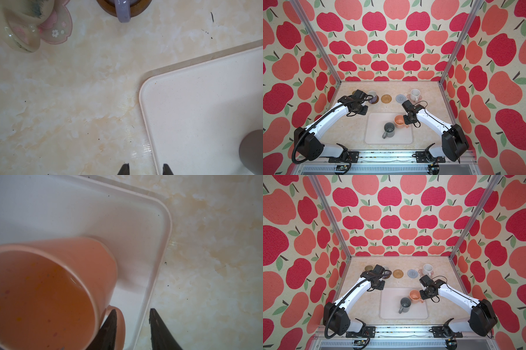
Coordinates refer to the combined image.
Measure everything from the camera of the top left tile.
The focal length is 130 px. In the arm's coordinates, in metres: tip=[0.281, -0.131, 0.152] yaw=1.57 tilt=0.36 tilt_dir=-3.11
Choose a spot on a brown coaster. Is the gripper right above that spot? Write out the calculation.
Brown coaster: pixel (108, 7)
Going straight down, the gripper lands at: (144, 119)
Gap right in the picture ≈ -0.059 m
Gap up in the picture ≈ 0.175 m
Picture right, in the arm's axes = (cos(yaw), sin(yaw)) = (cos(1.57), sin(1.57)) = (0.001, 1.000)
Picture up, in the arm's axes = (-sin(yaw), cos(yaw)) = (-1.000, 0.001)
Move = gap right × picture right + gap up × picture up = -0.059 × (0.001, 1.000) + 0.175 × (-1.000, 0.001) = (-0.175, -0.059) m
New position = tip + move = (0.281, -0.131) + (-0.175, -0.059) = (0.106, -0.190) m
Distance to move = √((-0.175)² + (-0.059)²) = 0.185 m
Lined up (within 0.02 m)? 0.185 ≥ 0.02, so no
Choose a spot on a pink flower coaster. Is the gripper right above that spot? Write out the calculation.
Pink flower coaster: pixel (59, 26)
Going straight down, the gripper lands at: (144, 119)
Gap right in the picture ≈ -0.147 m
Gap up in the picture ≈ 0.152 m
Picture right, in the arm's axes = (cos(yaw), sin(yaw)) = (cos(1.57), sin(1.57)) = (0.001, 1.000)
Picture up, in the arm's axes = (-sin(yaw), cos(yaw)) = (-1.000, 0.001)
Move = gap right × picture right + gap up × picture up = -0.147 × (0.001, 1.000) + 0.152 × (-1.000, 0.001) = (-0.152, -0.147) m
New position = tip + move = (0.281, -0.131) + (-0.152, -0.147) = (0.129, -0.278) m
Distance to move = √((-0.152)² + (-0.147)²) = 0.211 m
Lined up (within 0.02 m)? 0.211 ≥ 0.02, so no
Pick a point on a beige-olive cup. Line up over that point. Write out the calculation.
Beige-olive cup: pixel (16, 10)
Going straight down, the gripper lands at: (144, 119)
Gap right in the picture ≈ -0.155 m
Gap up in the picture ≈ 0.143 m
Picture right, in the arm's axes = (cos(yaw), sin(yaw)) = (cos(1.57), sin(1.57)) = (0.001, 1.000)
Picture up, in the arm's axes = (-sin(yaw), cos(yaw)) = (-1.000, 0.001)
Move = gap right × picture right + gap up × picture up = -0.155 × (0.001, 1.000) + 0.143 × (-1.000, 0.001) = (-0.143, -0.155) m
New position = tip + move = (0.281, -0.131) + (-0.143, -0.155) = (0.138, -0.286) m
Distance to move = √((-0.143)² + (-0.155)²) = 0.211 m
Lined up already (within 0.02 m)? 0.211 ≥ 0.02, so no
